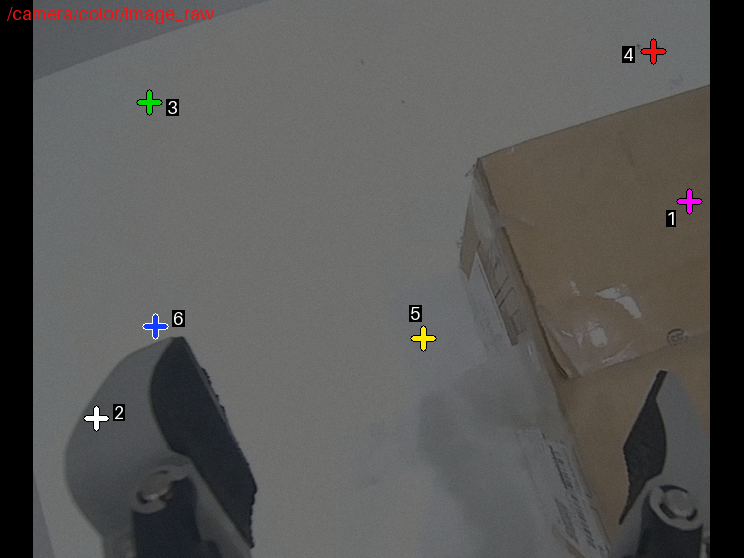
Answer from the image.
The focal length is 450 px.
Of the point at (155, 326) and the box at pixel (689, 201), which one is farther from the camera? point at (155, 326)
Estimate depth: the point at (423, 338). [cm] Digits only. 37.1
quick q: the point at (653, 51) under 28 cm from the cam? No.
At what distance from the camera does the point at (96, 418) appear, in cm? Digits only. 8.7
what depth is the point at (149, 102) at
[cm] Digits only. 45.7
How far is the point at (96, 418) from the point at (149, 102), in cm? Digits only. 44.0
